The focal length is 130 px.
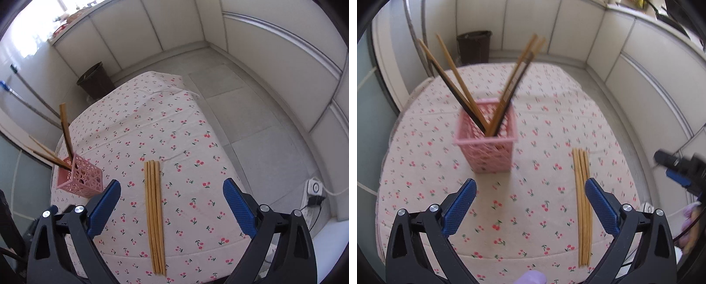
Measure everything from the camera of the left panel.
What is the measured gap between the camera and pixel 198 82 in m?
0.77

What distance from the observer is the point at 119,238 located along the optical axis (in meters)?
0.22

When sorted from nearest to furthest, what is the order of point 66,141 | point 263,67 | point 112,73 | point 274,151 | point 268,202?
point 66,141, point 268,202, point 274,151, point 263,67, point 112,73

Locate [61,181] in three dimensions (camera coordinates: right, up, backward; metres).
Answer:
(-0.261, -0.089, -0.227)

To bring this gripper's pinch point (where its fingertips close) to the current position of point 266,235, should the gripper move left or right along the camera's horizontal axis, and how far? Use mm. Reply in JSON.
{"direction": "right", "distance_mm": 47}

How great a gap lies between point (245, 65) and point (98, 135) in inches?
34.92

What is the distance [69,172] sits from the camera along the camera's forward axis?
26.5 centimetres

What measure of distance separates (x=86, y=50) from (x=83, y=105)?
1.589 ft

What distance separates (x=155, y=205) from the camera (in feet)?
0.77

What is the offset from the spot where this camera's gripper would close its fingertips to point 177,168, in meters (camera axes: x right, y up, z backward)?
(0.009, -0.011, -0.135)

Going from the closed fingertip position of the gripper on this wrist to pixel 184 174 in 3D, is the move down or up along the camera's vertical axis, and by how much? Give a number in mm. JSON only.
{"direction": "down", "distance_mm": 21}

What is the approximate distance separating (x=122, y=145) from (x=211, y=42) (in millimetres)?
1125

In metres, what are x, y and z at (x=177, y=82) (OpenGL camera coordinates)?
(0.018, 0.228, -0.464)

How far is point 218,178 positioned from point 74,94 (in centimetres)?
119.0

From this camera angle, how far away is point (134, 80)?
1.574 ft

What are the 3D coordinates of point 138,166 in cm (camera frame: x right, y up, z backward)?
(-7.6, -5.0, -29.3)

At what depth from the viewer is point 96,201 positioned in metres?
0.08

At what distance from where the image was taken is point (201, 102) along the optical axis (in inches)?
26.96

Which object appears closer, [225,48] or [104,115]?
[104,115]

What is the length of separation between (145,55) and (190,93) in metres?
0.91

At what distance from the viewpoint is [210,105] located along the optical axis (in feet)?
2.15

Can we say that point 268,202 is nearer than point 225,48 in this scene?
Yes

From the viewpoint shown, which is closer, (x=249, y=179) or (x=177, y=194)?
(x=177, y=194)

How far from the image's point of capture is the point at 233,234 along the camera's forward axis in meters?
0.17

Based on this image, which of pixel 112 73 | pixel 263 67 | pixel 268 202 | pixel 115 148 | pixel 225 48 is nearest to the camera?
pixel 115 148

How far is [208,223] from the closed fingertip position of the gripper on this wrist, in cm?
13.4

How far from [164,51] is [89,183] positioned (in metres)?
1.18
